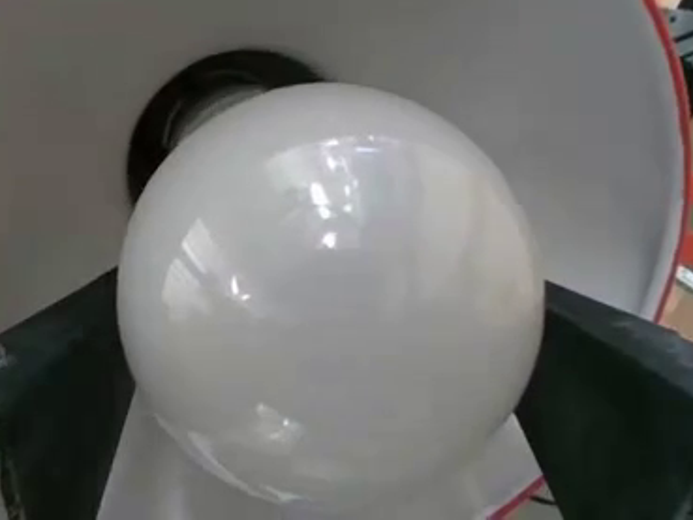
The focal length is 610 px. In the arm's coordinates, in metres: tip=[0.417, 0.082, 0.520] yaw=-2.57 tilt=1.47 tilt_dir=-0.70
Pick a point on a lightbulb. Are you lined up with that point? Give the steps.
Lightbulb: at (327, 286)
Going straight down, the gripper lands at: (318, 286)
Error right in the image ≈ 0.025 m
Error up in the image ≈ -0.024 m
Image right, in the arm's axes = (cos(yaw), sin(yaw)) = (cos(-2.57), sin(-2.57)) = (-0.841, -0.541)
Image up, in the arm's axes = (-sin(yaw), cos(yaw)) = (0.541, -0.841)
Move = error right × image right + error up × image up = 0.025 × (-0.841, -0.541) + (-0.024) × (0.541, -0.841) = (-0.034, 0.007) m
Goal = tip + move = (0.417, 0.082) + (-0.034, 0.007) = (0.383, 0.089) m
Distance to move = √((-0.034)² + 0.007²) = 0.035 m
Lined up (within 0.02 m)? 0.035 ≥ 0.02, so no
